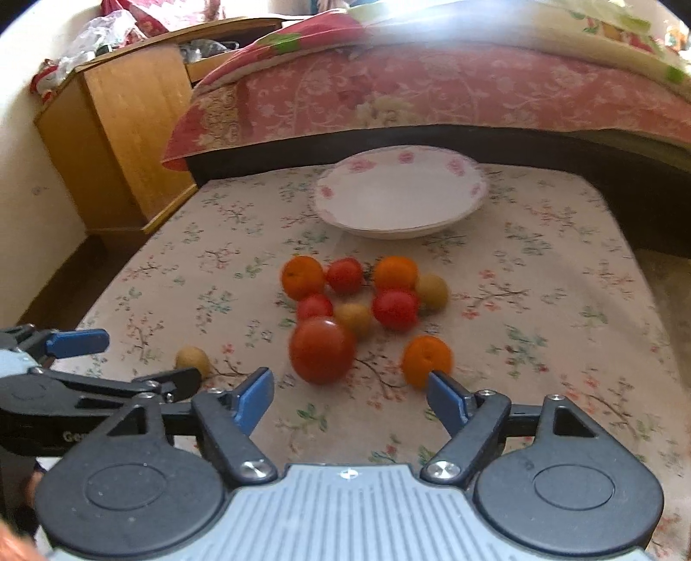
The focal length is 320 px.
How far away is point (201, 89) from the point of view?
42.1cm

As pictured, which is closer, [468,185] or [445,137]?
[468,185]

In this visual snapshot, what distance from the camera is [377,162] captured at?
14.54 inches

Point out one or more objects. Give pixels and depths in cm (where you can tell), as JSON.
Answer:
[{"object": "big red tomato", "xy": [322, 350], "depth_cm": 18.6}, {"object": "small tan fruit", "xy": [193, 359]}]

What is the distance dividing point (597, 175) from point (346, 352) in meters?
0.403

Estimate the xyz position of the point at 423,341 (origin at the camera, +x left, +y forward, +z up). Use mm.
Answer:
(-44, 185, -24)

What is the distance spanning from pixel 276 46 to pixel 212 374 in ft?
1.340

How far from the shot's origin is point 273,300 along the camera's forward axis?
10.65 inches

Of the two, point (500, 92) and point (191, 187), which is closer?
point (500, 92)

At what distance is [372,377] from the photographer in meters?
0.204

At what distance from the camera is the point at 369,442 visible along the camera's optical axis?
17.5 cm

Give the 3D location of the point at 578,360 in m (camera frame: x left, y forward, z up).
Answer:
(-0.155, 0.173, -0.040)

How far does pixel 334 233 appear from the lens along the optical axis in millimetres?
320

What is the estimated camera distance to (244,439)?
0.066 meters

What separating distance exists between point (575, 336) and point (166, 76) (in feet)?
3.544

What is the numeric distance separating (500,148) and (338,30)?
0.251m

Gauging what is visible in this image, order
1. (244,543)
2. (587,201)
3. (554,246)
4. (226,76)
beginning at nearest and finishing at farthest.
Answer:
(244,543), (554,246), (587,201), (226,76)

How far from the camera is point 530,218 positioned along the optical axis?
27.9 cm
